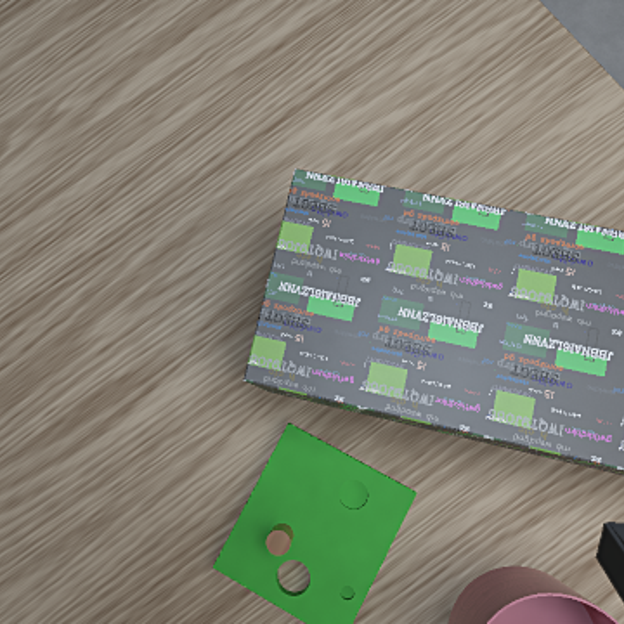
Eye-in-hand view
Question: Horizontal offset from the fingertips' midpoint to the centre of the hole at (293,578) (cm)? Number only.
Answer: 7.7

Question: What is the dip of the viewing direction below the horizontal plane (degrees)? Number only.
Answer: 80

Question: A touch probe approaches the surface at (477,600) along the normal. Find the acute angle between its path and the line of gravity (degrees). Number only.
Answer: 89

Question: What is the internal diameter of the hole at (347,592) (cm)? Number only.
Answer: 0.8

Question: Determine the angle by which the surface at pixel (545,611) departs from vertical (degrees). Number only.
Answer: 90

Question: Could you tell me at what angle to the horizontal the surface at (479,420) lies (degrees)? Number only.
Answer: 0

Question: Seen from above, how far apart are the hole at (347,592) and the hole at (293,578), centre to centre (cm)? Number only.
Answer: 3.3

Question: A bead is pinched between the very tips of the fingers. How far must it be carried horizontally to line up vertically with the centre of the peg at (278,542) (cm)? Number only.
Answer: 5.7

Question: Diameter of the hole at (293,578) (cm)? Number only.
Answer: 2.1

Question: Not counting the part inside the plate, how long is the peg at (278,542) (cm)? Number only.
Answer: 2.7

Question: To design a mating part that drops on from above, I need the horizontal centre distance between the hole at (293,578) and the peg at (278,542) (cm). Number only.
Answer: 2.5

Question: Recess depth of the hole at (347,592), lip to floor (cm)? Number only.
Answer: 0.4

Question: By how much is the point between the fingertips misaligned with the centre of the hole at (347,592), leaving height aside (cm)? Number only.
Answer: 8.4

